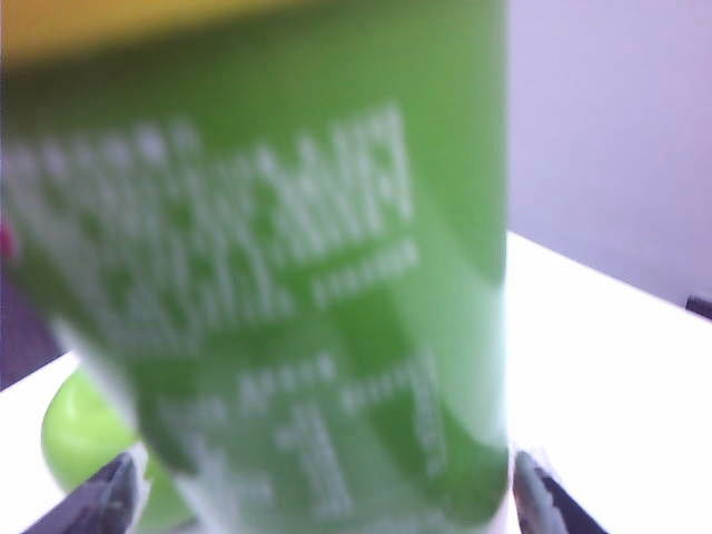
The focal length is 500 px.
the green apple side relative to gripper (left/right) ... left
gripper advance to level with the green apple ... 2.5 inches
